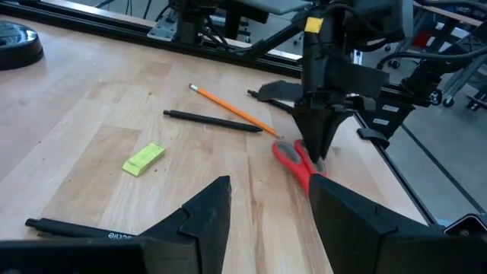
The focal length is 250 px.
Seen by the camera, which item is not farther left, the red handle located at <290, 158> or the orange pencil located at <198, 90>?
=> the red handle
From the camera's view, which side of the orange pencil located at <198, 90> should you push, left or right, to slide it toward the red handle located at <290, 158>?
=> left
